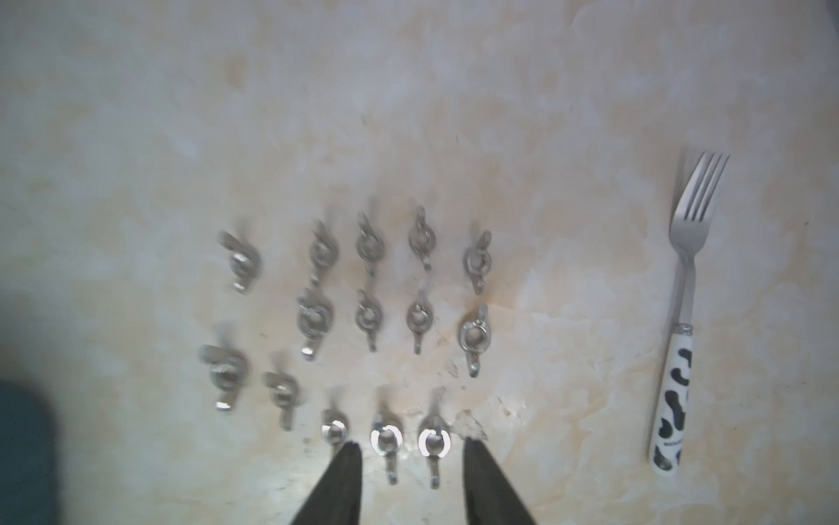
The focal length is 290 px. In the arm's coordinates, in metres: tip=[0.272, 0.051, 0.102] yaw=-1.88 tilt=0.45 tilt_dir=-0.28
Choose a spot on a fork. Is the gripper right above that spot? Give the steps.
Fork: pixel (695, 208)
Going straight down, the gripper lands at: (425, 360)
Offset right in the picture ≈ 0.163 m
Offset up in the picture ≈ 0.089 m
Picture right, in the arm's axes = (cos(yaw), sin(yaw)) = (cos(-1.88), sin(-1.88)) = (-0.304, -0.953)
Picture up, in the arm's axes = (-sin(yaw), cos(yaw)) = (0.953, -0.304)
Move = offset right × picture right + offset up × picture up = 0.163 × (-0.304, -0.953) + 0.089 × (0.953, -0.304) = (0.035, -0.182) m
Target = tip + move = (0.272, 0.051) + (0.035, -0.182) = (0.307, -0.131) m
Distance to move = √(0.035² + (-0.182)²) = 0.185 m
Lined up (within 0.02 m)? 0.185 ≥ 0.02, so no
